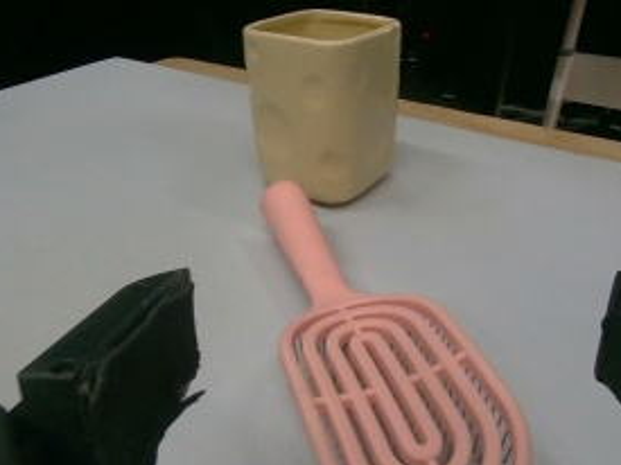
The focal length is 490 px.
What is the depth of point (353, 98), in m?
0.30
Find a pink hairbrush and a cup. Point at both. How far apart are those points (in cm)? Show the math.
Pink hairbrush: pixel (416, 425), depth ≈ 17.2 cm
Cup: pixel (321, 53), depth ≈ 27.8 cm
Gap in the image plane ≈ 18.2 cm
Depth gap = 27.8 - 17.2 = 10.6 cm
Distance = √(gap in the image plane² + depth gap²) = √(18.2² + 10.6²) = 21.1 cm
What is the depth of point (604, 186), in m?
0.37
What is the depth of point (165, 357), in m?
0.08
